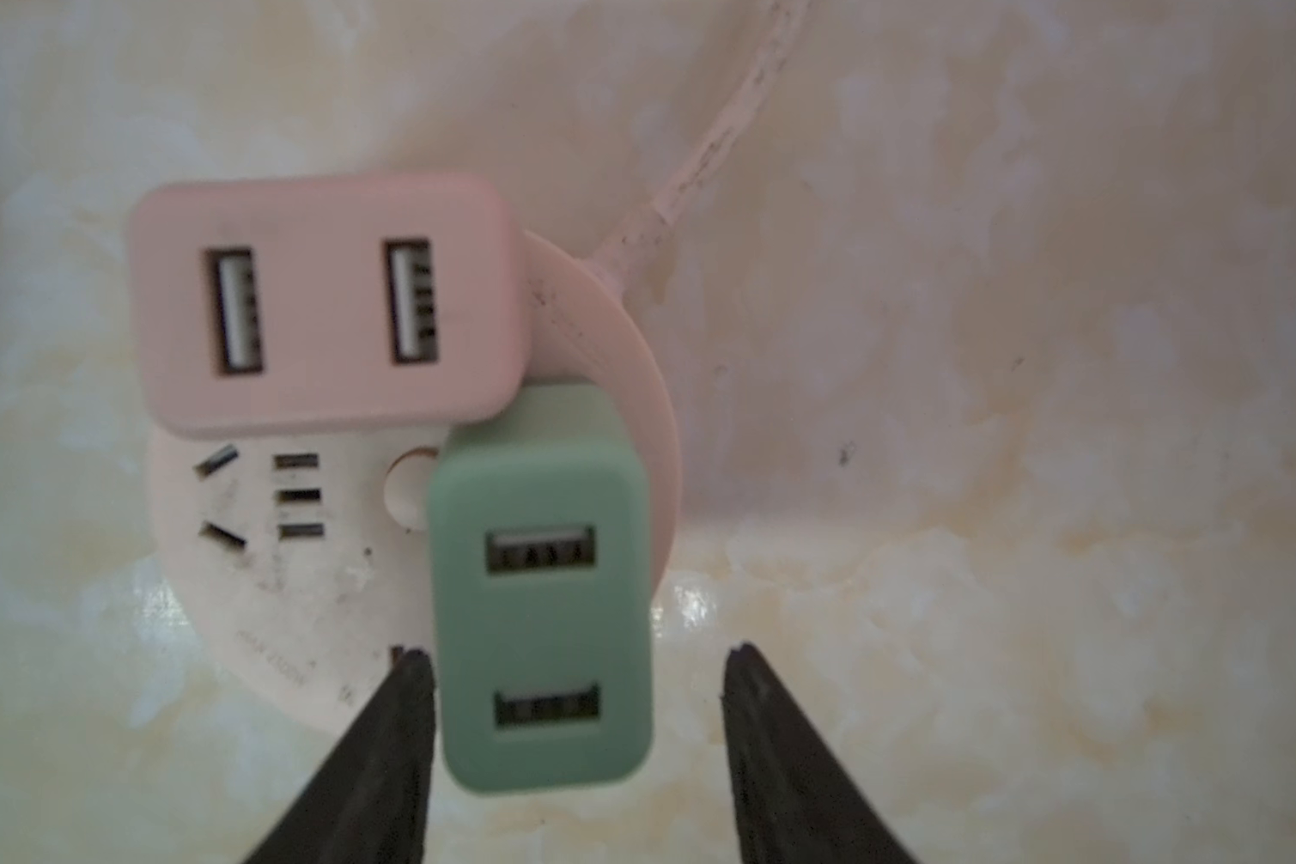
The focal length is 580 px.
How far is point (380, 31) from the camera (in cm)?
12.7
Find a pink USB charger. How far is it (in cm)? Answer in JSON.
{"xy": [331, 300], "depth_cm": 6.0}
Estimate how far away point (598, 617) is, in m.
0.066
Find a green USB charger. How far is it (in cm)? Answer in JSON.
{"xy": [538, 496], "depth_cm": 6.4}
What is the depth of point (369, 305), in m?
0.061
